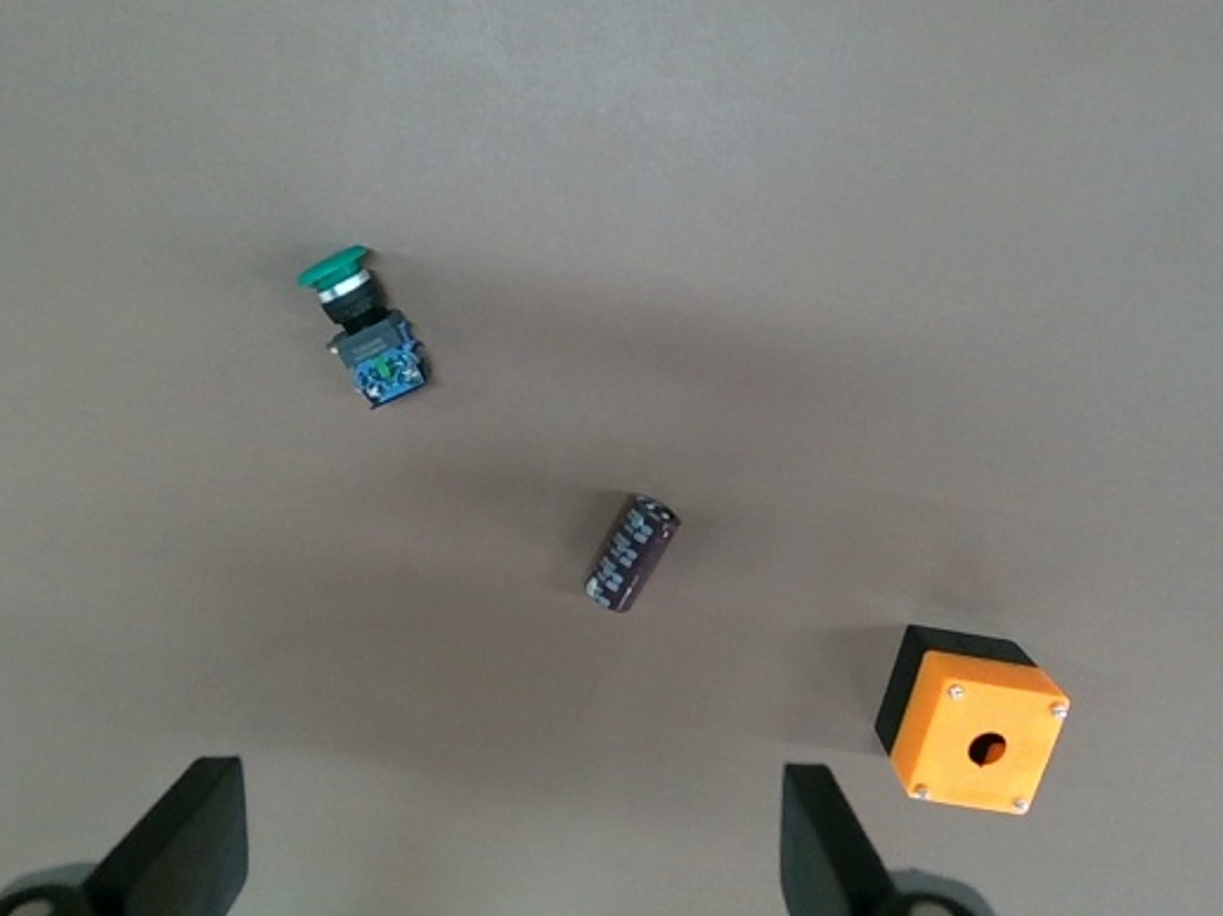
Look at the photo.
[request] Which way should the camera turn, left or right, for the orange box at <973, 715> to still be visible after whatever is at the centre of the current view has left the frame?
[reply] Right
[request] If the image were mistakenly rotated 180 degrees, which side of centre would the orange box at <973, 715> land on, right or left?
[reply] Left
